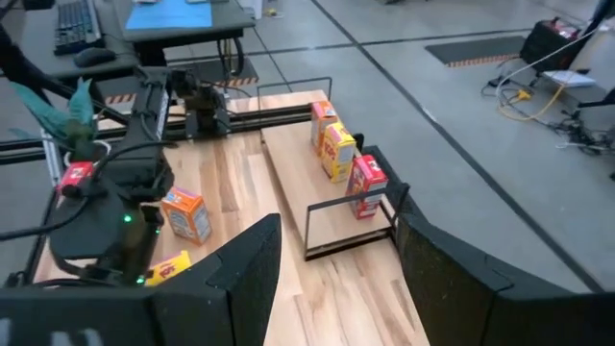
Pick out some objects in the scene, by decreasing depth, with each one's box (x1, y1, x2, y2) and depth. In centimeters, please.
black floor mat: [426, 36, 526, 67], 347.5 cm
black keyboard: [54, 0, 104, 56], 110.9 cm
black computer mouse: [74, 47, 117, 67], 100.2 cm
orange snack box: [311, 101, 339, 155], 74.7 cm
yellow snack box: [321, 122, 356, 183], 68.4 cm
red snack box: [346, 155, 388, 219], 62.0 cm
orange snack box: [161, 186, 210, 245], 59.1 cm

